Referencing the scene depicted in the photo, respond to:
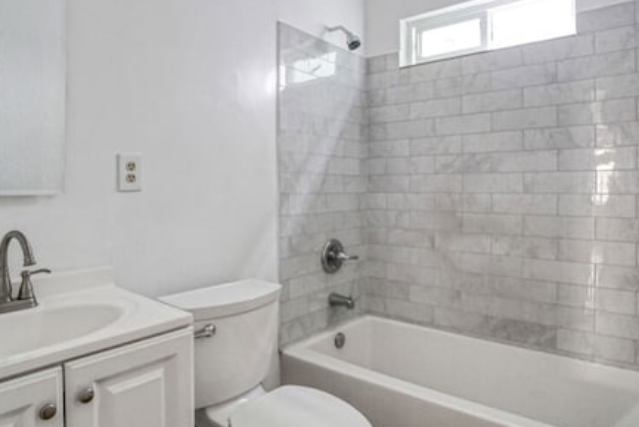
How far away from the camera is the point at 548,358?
6.82 ft

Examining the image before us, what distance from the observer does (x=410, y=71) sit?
245cm

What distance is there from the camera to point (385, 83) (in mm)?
2563

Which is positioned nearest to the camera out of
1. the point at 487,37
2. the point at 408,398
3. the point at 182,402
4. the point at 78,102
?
the point at 182,402

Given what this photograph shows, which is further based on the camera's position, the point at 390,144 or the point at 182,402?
the point at 390,144

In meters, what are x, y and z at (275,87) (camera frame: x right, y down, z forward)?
(-0.22, -0.63, 2.08)

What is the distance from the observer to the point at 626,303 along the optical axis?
1.88 metres

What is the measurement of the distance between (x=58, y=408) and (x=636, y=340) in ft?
7.10

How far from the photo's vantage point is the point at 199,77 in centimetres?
175

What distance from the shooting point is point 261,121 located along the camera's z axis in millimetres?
2024

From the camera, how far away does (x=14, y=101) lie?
1.29m

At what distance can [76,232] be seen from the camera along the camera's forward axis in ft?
4.73

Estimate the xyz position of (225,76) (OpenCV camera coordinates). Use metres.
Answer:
(-0.41, -0.61, 1.85)

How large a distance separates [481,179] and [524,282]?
0.57 m

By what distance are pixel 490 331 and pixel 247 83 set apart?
1781 millimetres

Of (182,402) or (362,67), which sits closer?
(182,402)

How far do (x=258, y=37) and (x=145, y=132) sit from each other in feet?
2.46

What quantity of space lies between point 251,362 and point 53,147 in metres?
1.01

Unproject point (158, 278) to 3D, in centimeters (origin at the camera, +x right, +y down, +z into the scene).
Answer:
(-61, 24, 167)

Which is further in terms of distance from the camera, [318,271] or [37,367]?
[318,271]

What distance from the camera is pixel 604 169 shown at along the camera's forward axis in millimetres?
1877

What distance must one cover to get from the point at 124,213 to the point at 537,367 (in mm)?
2003

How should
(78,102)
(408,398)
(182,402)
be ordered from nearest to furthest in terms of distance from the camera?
(182,402) < (78,102) < (408,398)
